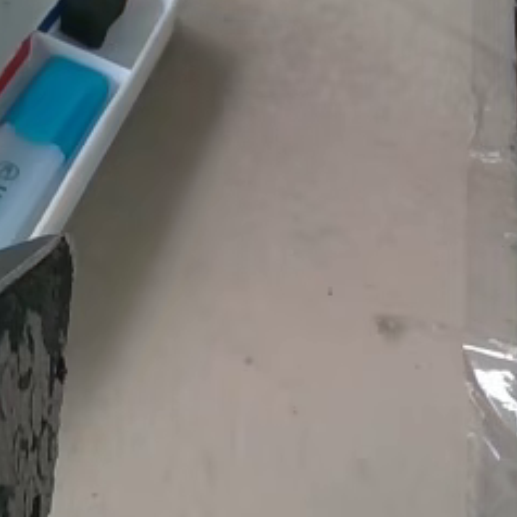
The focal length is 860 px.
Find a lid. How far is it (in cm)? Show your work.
Location: (61, 101)
Edges: (30, 86), (92, 124)
Size in pixels = sqrt((92 - 30)^2 + (124 - 86)^2) = 73 px
Actual size: about 2.4 cm
Depth = focal length * actual size / size in pixels = 860 * 2.4 / 73 = 28.3 cm
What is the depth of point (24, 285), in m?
0.083
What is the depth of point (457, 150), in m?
0.328
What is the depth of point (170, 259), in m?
0.254
